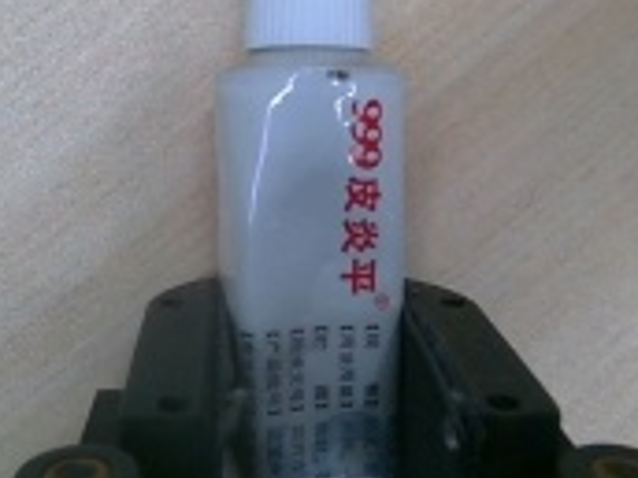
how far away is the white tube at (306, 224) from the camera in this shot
8.8 cm
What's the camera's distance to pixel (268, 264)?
8.8 cm
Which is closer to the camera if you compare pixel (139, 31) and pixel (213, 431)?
Pixel (213, 431)
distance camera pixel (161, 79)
10.4 cm
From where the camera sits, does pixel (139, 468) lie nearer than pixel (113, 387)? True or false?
True
